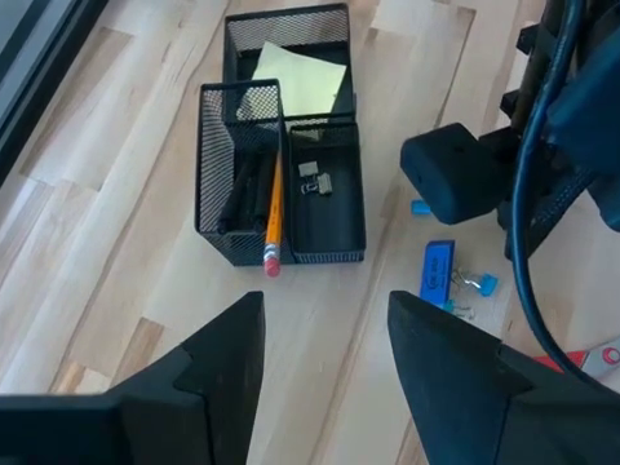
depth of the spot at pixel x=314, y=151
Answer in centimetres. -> Maybe 35.8 cm.
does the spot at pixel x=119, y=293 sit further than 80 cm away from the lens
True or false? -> false
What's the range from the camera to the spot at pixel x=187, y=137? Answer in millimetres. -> It's roughly 376 mm from the lens.
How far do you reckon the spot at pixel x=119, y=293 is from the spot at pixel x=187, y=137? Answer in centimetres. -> About 15.0 cm apart.
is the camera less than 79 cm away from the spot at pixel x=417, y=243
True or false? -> true
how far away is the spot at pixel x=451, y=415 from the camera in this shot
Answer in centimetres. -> I'd estimate 7.4 cm.
